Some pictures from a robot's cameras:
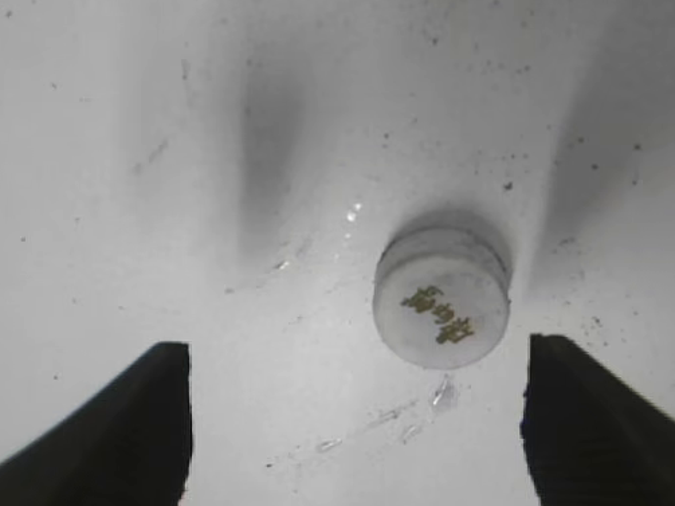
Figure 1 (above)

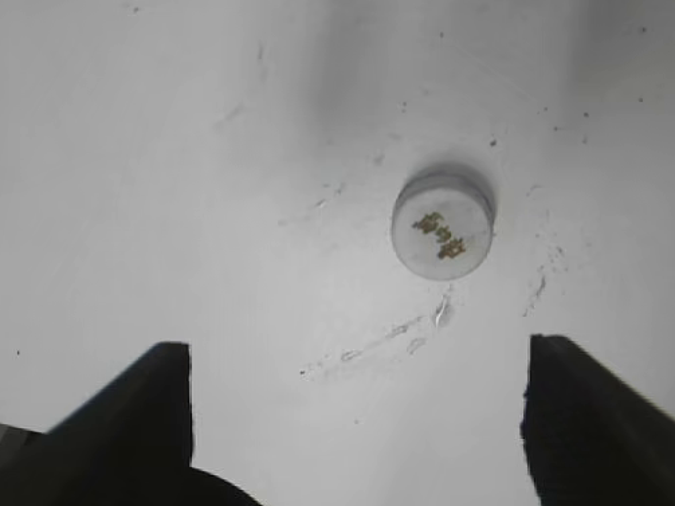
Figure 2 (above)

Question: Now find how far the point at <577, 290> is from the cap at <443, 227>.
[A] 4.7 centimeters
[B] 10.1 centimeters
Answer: [A]

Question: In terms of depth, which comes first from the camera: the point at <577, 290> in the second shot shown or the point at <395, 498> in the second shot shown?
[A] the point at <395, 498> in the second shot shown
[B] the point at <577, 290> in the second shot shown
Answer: [B]

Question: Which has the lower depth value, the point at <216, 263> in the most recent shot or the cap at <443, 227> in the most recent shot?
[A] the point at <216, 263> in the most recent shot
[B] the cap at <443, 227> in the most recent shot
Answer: [B]

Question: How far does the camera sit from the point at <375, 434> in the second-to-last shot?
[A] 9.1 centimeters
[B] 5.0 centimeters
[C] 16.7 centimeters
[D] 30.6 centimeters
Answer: [C]

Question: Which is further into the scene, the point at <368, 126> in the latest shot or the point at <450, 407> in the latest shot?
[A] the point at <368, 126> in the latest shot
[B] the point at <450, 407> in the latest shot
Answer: [B]

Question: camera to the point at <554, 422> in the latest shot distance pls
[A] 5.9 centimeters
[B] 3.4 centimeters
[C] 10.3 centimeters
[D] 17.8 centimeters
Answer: [C]

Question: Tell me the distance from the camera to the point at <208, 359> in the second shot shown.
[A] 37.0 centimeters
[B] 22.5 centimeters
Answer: [B]

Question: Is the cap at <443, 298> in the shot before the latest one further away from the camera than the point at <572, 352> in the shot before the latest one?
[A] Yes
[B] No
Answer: [A]

